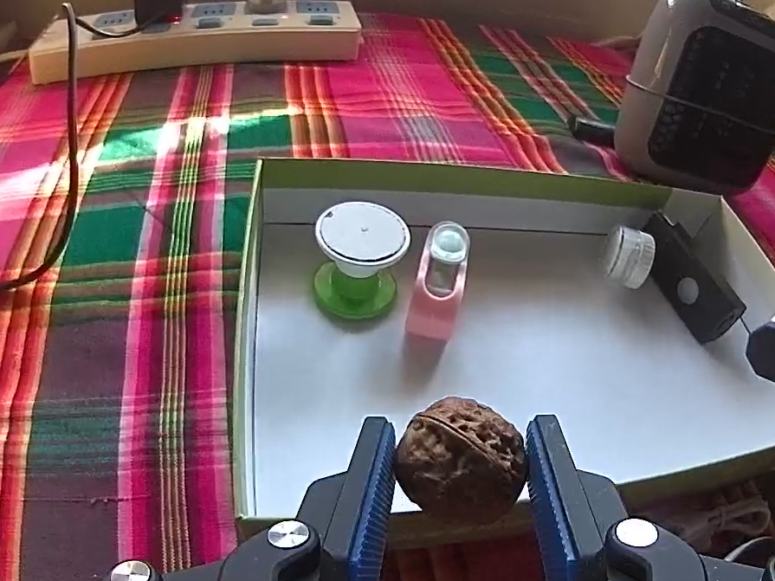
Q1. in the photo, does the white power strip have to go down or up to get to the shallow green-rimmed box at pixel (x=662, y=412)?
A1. Down.

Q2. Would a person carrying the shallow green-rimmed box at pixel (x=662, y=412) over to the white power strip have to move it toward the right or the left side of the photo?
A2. Left.

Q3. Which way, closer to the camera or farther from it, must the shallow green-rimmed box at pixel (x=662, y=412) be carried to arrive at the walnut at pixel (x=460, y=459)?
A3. Closer.

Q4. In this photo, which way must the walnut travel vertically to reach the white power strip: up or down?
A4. Up.

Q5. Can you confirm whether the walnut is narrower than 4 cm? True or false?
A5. True.

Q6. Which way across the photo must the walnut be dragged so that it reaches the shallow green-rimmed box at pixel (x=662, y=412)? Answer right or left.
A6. Right.

